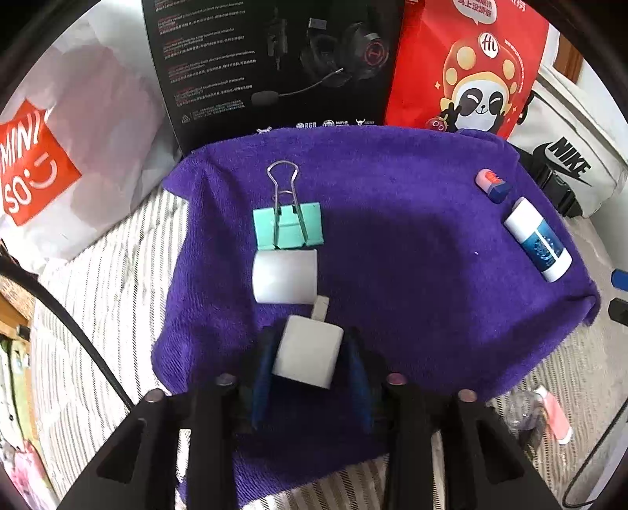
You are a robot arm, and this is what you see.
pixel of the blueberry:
not in frame
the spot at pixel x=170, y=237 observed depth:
16.6 cm
